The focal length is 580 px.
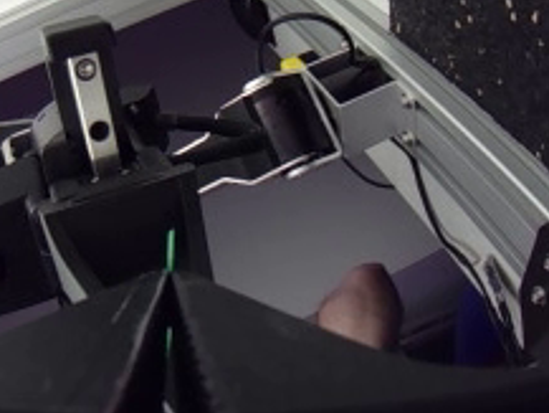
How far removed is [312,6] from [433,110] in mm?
215

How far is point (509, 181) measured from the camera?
0.358 metres

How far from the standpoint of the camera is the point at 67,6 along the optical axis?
0.683m

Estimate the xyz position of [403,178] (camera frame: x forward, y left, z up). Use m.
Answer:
(0.628, -0.144, 0.028)

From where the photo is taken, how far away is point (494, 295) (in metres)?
0.498

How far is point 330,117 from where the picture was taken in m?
0.468

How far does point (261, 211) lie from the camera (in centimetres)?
176.6

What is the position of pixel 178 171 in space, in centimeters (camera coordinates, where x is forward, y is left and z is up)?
(17.1, 2.9, 1.1)

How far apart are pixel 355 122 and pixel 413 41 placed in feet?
0.269

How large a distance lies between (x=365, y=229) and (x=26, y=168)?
1514 millimetres

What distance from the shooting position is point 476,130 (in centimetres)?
38.8

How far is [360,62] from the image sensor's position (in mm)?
466

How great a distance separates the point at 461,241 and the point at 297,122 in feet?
0.691

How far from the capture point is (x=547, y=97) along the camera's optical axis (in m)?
0.315

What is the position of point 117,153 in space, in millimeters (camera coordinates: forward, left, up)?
(172, 48, 16)

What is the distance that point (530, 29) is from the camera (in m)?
0.303

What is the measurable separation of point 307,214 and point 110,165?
5.173ft

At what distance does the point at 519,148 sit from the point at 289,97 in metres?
0.196
